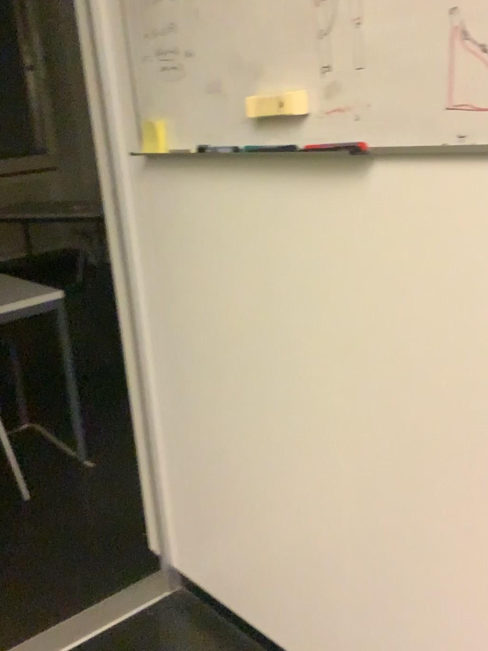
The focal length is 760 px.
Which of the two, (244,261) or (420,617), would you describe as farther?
(244,261)

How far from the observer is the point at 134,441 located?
7.22 feet

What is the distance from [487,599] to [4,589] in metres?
1.56

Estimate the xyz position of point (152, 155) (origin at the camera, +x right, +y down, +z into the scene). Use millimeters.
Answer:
(-222, -412, 1807)

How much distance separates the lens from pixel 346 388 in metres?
1.49

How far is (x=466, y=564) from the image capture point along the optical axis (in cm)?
137

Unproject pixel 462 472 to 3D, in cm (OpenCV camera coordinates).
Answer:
(37, 25, 132)

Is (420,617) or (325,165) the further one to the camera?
(420,617)

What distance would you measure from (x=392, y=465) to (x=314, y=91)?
0.71 meters

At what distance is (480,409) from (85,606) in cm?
147

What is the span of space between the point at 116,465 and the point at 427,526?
6.06 ft

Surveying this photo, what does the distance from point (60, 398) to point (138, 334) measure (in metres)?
1.75

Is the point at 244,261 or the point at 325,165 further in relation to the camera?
the point at 244,261

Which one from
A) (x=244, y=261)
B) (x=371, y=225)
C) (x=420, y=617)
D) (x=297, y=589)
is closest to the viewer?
(x=371, y=225)

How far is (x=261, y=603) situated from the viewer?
1.98m

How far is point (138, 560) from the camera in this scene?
8.00 ft

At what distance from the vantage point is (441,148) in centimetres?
114

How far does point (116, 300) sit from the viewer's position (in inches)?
81.9

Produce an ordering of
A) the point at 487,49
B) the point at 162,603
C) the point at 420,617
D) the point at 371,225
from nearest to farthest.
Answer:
the point at 487,49 → the point at 371,225 → the point at 420,617 → the point at 162,603

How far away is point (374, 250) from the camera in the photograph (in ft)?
4.40

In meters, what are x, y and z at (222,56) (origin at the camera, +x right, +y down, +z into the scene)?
(-0.04, -0.55, 1.51)

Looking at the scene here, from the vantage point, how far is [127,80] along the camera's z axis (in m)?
1.78

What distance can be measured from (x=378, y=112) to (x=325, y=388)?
57 cm
